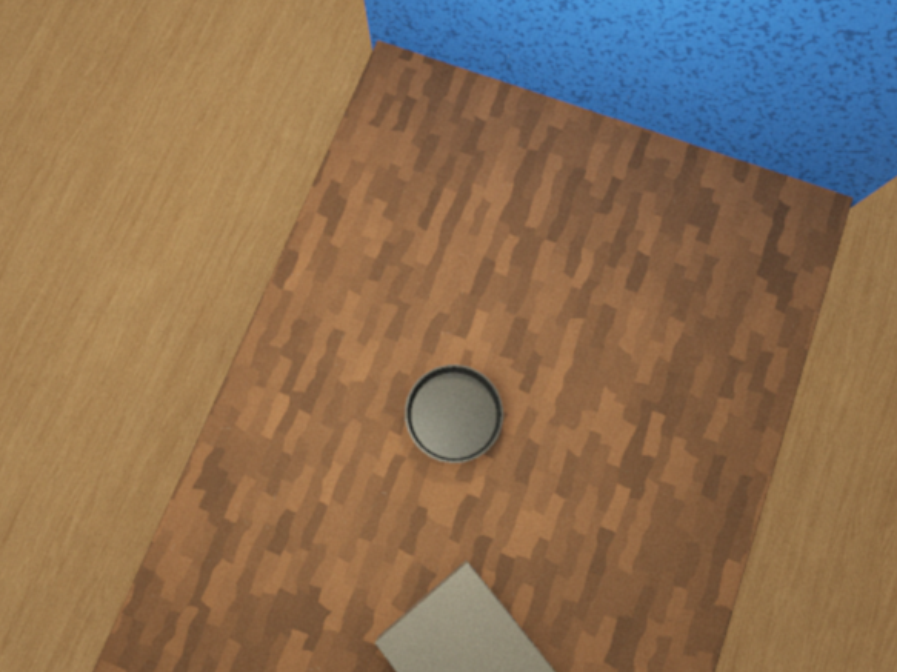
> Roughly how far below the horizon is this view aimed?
79°
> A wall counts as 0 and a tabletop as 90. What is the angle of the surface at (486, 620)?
90°
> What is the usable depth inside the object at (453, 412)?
1.0 in
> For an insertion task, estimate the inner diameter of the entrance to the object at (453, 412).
4.2 in
